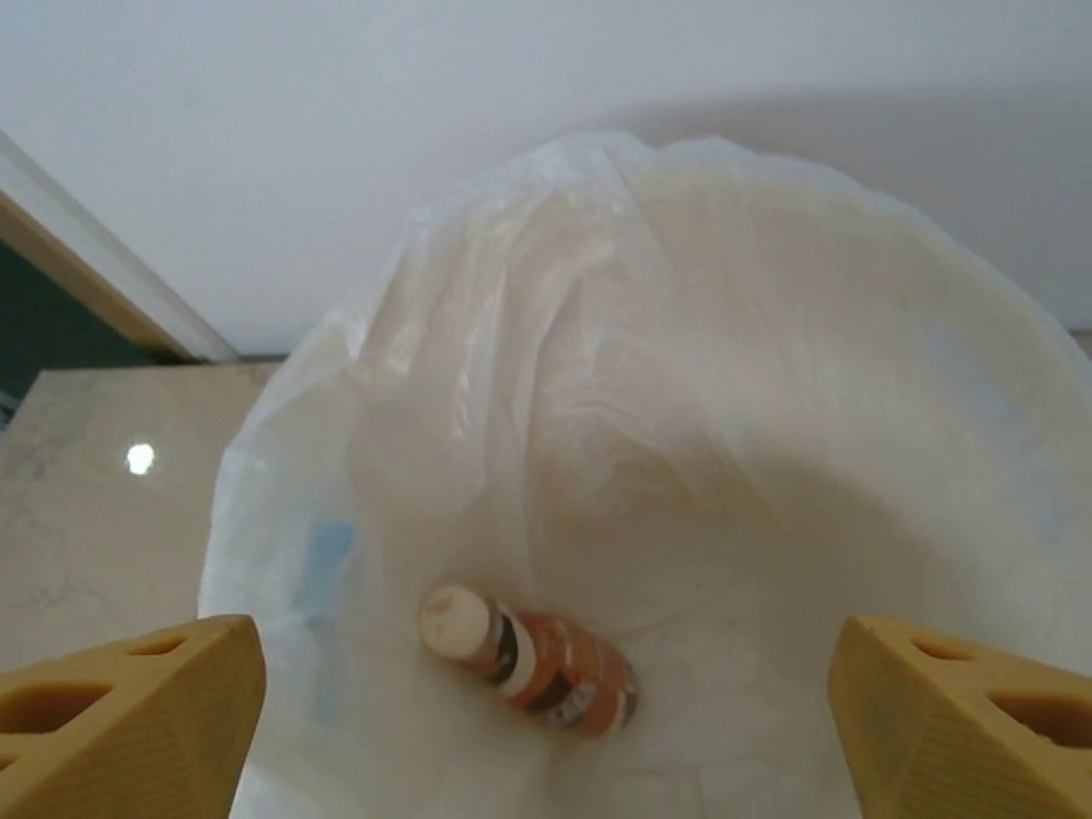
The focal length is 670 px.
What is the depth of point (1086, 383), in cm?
17.3
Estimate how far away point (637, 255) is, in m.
0.284
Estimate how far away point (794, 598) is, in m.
0.426
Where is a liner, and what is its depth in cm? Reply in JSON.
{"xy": [427, 273], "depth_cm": 27.1}
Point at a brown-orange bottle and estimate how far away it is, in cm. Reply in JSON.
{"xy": [538, 662], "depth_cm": 35.1}
